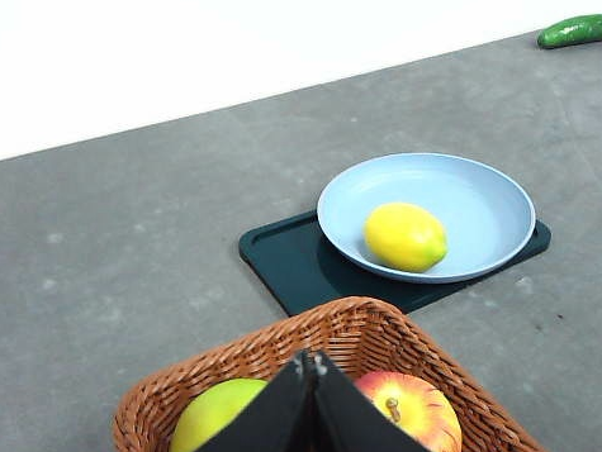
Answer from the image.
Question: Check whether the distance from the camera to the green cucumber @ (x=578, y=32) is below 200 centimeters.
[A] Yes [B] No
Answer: [A]

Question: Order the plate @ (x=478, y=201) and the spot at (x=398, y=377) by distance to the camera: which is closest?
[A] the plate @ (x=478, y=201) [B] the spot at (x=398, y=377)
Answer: [B]

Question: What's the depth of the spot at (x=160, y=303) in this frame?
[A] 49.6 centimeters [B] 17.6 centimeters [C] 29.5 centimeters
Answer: [A]

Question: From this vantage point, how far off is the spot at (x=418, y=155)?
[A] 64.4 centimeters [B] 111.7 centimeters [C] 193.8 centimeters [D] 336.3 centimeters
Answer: [A]

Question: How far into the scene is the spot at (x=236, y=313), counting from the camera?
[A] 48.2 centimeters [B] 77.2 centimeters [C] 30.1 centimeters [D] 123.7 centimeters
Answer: [A]

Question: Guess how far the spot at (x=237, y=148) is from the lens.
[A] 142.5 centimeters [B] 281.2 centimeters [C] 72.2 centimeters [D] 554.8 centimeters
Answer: [C]

